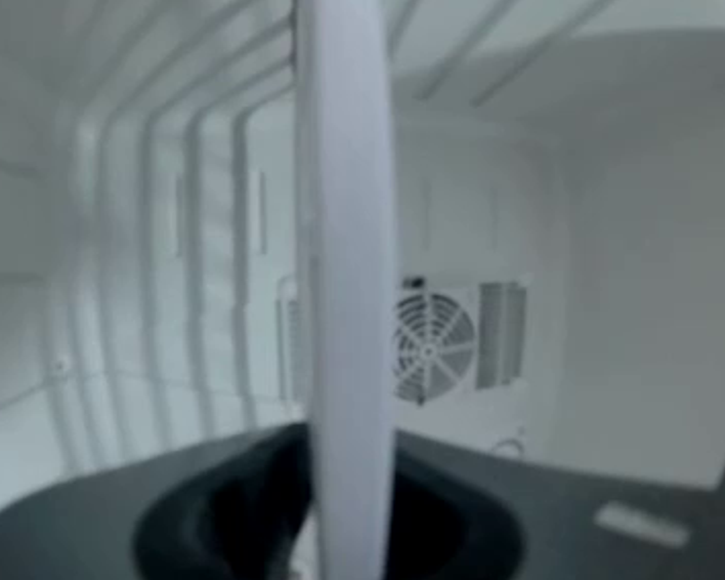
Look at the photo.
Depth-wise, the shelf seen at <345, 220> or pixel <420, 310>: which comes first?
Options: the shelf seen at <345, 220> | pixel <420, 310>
the shelf seen at <345, 220>
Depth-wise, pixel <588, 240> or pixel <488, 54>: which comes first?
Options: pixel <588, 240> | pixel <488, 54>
pixel <488, 54>
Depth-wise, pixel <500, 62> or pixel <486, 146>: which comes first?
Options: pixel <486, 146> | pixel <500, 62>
pixel <500, 62>
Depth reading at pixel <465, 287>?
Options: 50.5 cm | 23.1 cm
23.1 cm
